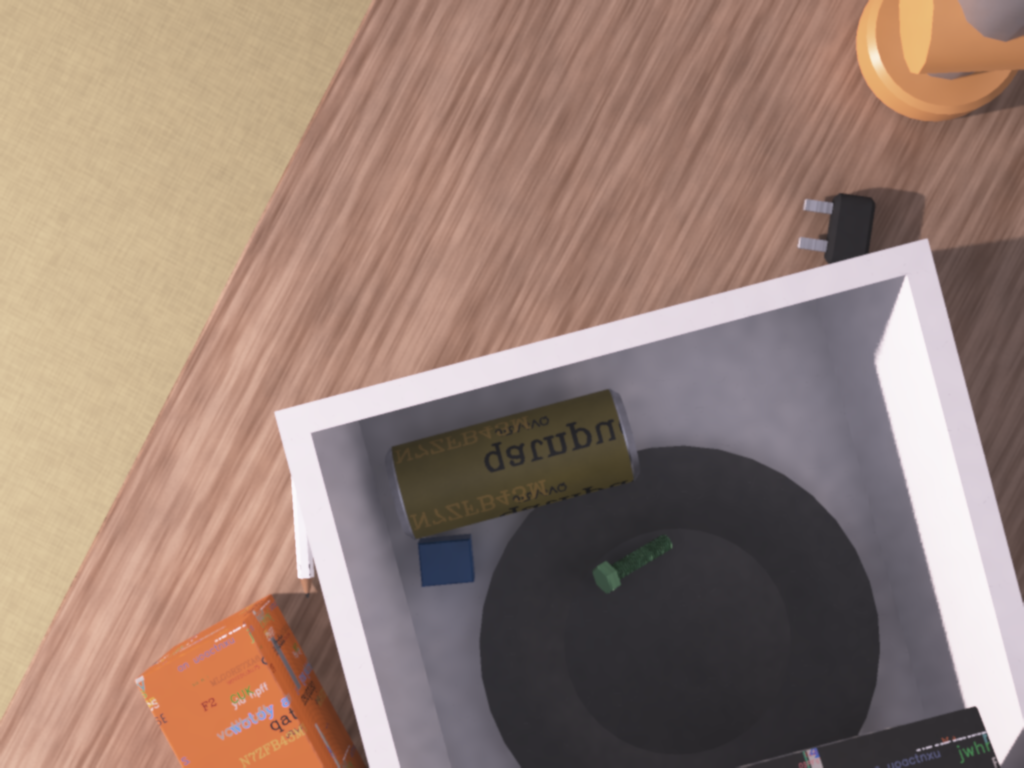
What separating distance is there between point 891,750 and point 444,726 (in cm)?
33.4

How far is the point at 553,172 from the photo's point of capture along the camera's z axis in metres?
0.932

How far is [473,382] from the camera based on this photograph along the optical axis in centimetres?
71.4

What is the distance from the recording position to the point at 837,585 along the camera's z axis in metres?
0.920

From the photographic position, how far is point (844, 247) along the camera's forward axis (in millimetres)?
917

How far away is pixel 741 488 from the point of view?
36.18 inches

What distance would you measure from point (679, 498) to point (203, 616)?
0.285 m

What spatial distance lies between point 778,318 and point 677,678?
0.216 m

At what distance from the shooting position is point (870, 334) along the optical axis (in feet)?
2.674

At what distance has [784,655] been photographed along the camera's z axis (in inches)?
36.61

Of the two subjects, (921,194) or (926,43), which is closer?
(926,43)

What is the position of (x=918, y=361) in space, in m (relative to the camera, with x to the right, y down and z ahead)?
(0.185, -0.010, 0.733)

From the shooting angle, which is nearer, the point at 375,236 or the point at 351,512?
the point at 351,512

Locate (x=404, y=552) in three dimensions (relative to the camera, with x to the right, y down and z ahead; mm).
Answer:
(-62, 98, 933)

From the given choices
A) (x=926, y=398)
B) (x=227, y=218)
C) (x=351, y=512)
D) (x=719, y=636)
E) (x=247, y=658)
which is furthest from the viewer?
(x=227, y=218)

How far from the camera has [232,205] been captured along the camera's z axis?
187.1cm

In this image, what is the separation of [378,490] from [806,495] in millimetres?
246

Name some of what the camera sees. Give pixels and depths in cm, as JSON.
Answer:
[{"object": "bolt", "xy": [629, 563], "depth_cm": 90.7}, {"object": "block", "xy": [446, 560], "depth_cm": 90.6}]
